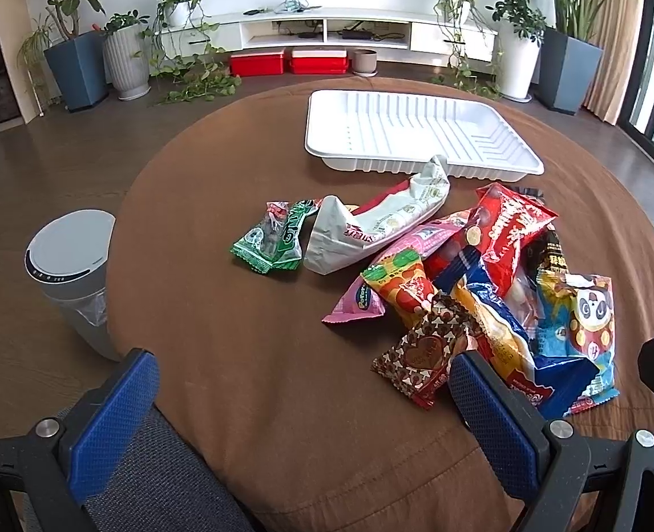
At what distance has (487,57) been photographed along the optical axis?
167.2 cm

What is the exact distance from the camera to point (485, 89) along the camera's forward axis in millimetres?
1699

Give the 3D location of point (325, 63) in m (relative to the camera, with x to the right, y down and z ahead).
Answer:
(0.004, -1.221, 1.887)

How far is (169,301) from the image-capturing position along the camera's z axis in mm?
244

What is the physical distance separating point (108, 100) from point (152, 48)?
1.864 feet

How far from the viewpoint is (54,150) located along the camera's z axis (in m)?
1.484

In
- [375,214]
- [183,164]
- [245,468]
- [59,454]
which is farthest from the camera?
[183,164]

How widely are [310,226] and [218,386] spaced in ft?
0.467

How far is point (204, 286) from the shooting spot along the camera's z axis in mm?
255

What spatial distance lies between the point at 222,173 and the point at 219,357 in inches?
8.78

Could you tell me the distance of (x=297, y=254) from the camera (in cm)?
25.2

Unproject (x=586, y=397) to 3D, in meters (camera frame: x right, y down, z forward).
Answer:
(0.171, 0.087, 0.173)

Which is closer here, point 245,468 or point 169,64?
point 245,468

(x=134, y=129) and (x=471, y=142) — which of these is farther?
(x=134, y=129)

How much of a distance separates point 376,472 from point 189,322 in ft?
0.516

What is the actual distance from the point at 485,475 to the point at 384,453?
0.204ft

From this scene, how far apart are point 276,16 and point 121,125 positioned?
1058mm

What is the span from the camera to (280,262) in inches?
10.19

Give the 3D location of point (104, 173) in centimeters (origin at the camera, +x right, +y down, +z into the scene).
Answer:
(-96.7, -40.1, 128.1)

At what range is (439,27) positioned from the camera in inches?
61.67

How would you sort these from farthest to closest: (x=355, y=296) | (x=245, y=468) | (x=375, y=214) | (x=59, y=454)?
1. (x=375, y=214)
2. (x=355, y=296)
3. (x=245, y=468)
4. (x=59, y=454)

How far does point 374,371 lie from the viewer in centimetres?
21.1

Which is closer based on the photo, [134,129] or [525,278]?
[525,278]
